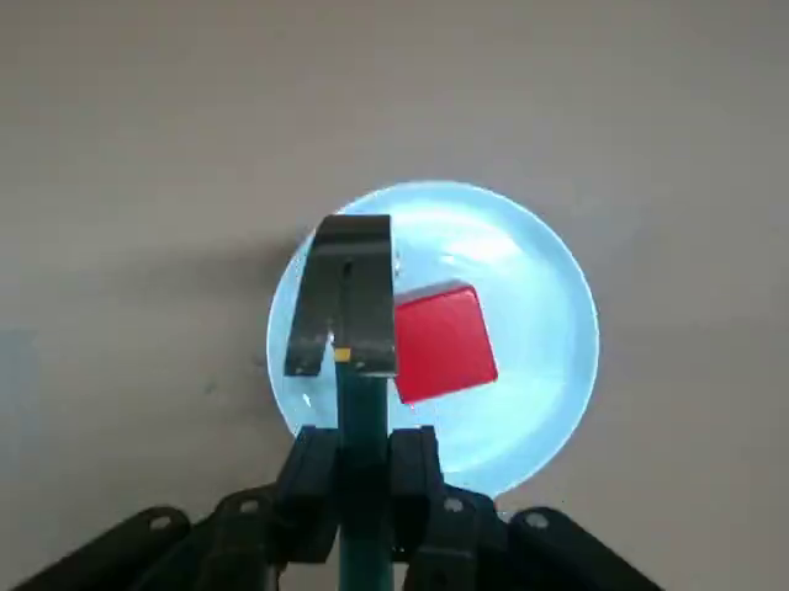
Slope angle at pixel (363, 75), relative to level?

0 degrees

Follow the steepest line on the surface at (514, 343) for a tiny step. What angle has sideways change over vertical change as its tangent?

86 degrees

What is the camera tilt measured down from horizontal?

85 degrees

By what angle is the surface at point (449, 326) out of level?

3 degrees

